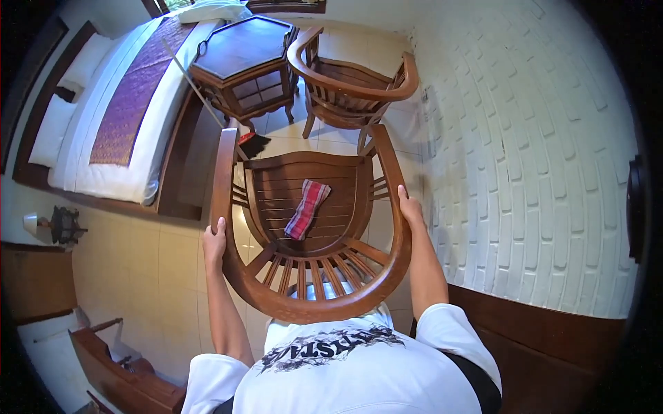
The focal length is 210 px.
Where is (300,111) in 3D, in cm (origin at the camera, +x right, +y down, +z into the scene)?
(-12.1, -70.5, 141.9)

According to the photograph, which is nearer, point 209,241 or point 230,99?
point 209,241

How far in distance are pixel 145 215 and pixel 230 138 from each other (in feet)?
2.191

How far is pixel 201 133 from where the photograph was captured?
43.39 inches

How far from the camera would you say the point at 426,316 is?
31.4 centimetres

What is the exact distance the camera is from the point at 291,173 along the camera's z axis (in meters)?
0.911

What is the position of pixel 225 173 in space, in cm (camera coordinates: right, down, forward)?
(-27.5, -10.6, 59.5)

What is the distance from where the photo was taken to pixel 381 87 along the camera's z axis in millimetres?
1003

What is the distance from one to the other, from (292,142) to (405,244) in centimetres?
110.7

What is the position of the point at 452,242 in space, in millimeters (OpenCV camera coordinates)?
(767, 191, 1010)

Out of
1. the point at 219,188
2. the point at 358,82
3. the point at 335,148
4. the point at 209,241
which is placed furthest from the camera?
the point at 335,148

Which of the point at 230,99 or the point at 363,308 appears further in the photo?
the point at 230,99

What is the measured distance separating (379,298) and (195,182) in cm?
119.8

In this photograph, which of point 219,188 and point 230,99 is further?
point 230,99

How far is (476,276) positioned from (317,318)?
2.730ft

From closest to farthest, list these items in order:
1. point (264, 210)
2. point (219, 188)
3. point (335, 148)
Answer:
1. point (219, 188)
2. point (264, 210)
3. point (335, 148)

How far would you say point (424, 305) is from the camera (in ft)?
1.210

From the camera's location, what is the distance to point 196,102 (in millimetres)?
990

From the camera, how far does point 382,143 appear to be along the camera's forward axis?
67.2cm

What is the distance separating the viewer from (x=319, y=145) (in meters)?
1.394

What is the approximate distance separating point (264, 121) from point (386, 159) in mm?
1106

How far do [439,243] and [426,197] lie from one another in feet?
1.185

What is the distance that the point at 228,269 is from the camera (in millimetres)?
488
